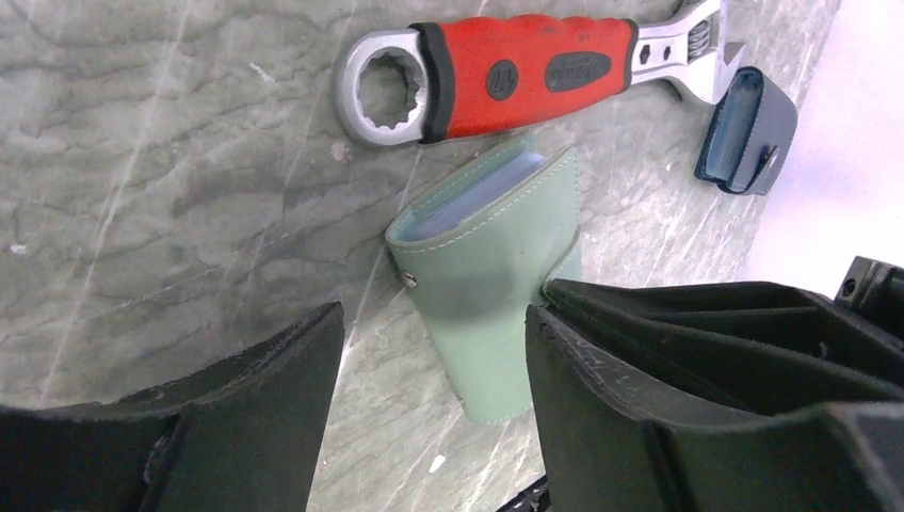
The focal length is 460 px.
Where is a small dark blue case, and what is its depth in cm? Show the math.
Location: (746, 133)
Edges: (727, 192), (771, 81)
Apparent size = √((771 − 727)² + (192 − 81)²) = 119 px
Real size ≈ 7.5 cm
Depth = focal length × real size ÷ apparent size = 460 × 7.5 ÷ 119 = 29.0 cm
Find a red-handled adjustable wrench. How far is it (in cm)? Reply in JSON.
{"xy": [512, 75], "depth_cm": 14.8}
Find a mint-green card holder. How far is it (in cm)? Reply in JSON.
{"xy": [485, 272], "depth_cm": 15.3}
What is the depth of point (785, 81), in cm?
37.2
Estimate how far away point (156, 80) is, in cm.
9.9
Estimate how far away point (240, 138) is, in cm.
11.5
